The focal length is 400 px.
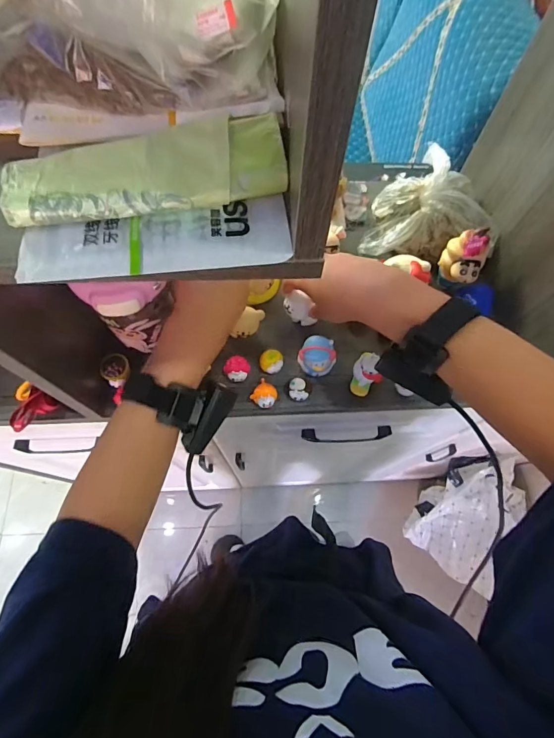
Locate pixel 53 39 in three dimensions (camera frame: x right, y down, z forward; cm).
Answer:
(-10.6, -15.6, 18.8)

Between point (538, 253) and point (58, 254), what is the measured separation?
1.510 feet

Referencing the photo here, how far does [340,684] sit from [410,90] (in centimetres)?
145.9

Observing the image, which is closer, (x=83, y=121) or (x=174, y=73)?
(x=174, y=73)

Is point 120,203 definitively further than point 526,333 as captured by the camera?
No

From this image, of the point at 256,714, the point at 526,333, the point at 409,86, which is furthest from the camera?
the point at 409,86

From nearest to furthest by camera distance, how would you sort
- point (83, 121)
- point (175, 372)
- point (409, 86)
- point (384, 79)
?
point (83, 121) → point (175, 372) → point (409, 86) → point (384, 79)

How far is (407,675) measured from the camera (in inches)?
9.97

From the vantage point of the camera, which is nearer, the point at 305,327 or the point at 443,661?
the point at 443,661

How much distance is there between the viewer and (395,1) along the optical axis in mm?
1338

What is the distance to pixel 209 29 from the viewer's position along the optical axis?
0.188 m

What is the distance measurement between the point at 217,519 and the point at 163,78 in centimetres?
131.9

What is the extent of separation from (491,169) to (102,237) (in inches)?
20.30

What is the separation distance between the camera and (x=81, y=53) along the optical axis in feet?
0.622

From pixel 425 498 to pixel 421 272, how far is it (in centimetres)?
78.7

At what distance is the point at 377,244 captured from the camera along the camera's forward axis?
526 millimetres

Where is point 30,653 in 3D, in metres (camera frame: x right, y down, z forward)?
(-0.144, 0.166, 0.231)

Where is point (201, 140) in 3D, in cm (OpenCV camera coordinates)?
(-3.8, -11.4, 19.7)

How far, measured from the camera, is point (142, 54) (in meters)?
0.185

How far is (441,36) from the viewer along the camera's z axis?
1033 millimetres

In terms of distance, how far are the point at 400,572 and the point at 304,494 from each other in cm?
38.2

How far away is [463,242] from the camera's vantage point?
454mm

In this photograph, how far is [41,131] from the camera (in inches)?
8.38
